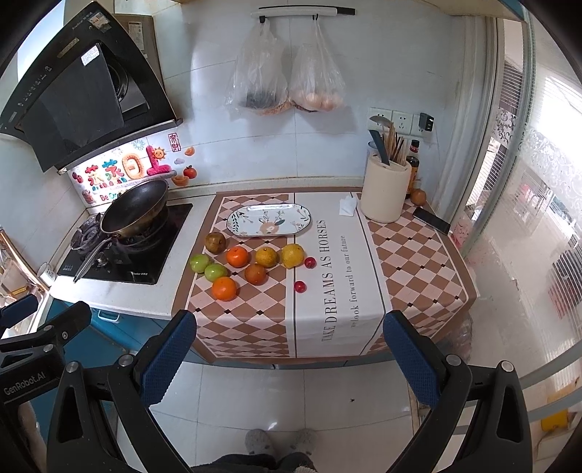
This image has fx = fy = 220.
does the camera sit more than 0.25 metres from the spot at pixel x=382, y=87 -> Yes.
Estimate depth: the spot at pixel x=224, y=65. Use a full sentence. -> The spot at pixel x=224, y=65 is at a depth of 0.525 metres.
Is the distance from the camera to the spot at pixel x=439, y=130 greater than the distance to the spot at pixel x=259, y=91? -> Yes.
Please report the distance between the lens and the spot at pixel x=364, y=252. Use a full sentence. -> From the viewpoint of this photo, the spot at pixel x=364, y=252 is 0.640 metres away.
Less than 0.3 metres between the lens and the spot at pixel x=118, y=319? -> No.
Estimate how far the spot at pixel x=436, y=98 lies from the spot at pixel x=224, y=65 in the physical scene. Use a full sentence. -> Taking depth into account, the spot at pixel x=224, y=65 and the spot at pixel x=436, y=98 are 0.753 metres apart.
